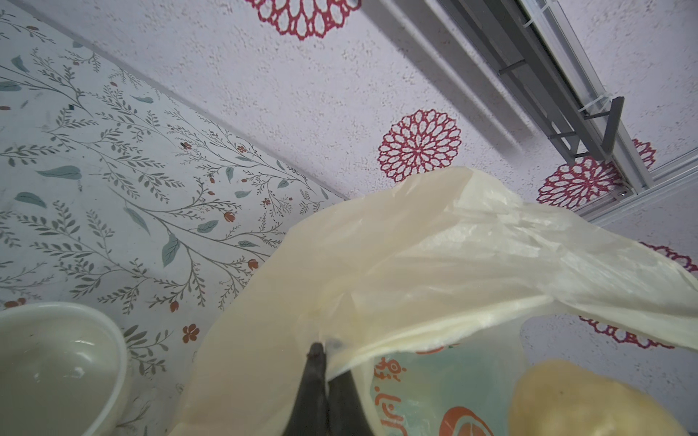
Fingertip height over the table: 21.0 centimeters
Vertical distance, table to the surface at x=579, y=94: 38.6 centimeters
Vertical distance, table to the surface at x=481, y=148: 24.0 centimeters
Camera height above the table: 29.5 centimeters
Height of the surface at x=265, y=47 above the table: 13.8 centimeters
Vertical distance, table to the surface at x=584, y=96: 38.9 centimeters
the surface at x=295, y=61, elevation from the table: 14.9 centimeters
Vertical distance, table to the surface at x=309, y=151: 2.5 centimeters
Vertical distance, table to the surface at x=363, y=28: 24.7 centimeters
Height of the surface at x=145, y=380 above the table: 0.0 centimeters
